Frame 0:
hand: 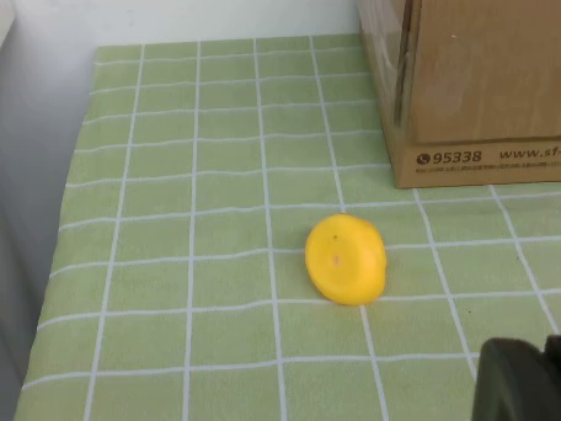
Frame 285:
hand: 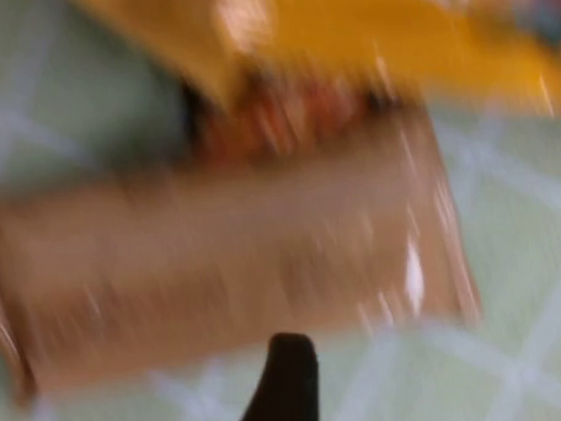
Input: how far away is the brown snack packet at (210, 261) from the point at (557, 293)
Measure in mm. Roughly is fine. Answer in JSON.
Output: {"estimate_mm": 100}
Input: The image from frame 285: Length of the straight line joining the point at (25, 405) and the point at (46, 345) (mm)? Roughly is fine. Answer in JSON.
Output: {"estimate_mm": 25}
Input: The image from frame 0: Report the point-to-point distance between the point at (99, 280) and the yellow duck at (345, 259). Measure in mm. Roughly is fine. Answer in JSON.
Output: {"estimate_mm": 132}
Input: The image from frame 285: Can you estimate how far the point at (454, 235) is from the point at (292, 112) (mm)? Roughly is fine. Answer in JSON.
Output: {"estimate_mm": 56}
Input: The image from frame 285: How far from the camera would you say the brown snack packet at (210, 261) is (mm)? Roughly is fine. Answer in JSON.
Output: {"estimate_mm": 191}
